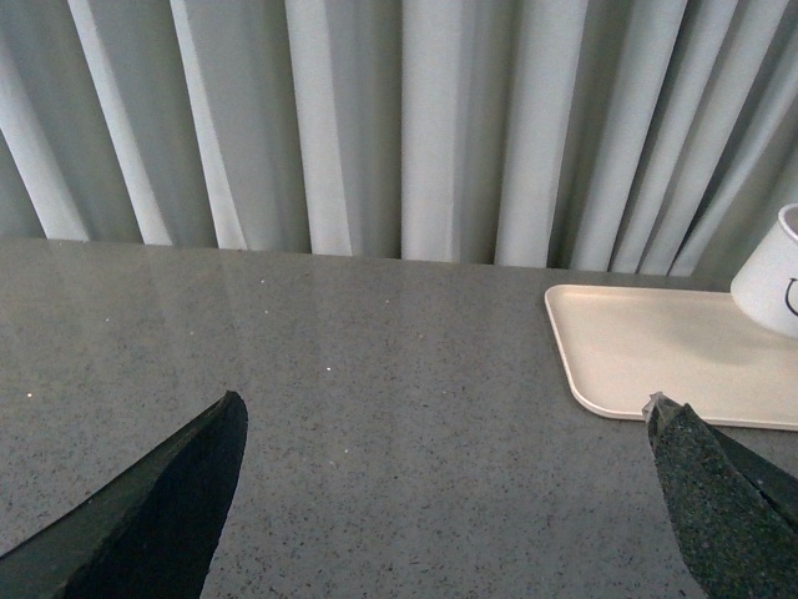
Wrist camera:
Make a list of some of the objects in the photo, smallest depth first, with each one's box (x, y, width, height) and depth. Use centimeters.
- white mug: [731, 203, 67, 135], 40.8 cm
- beige tray: [545, 285, 253, 146], 52.7 cm
- gray curtain: [0, 0, 798, 278], 57.5 cm

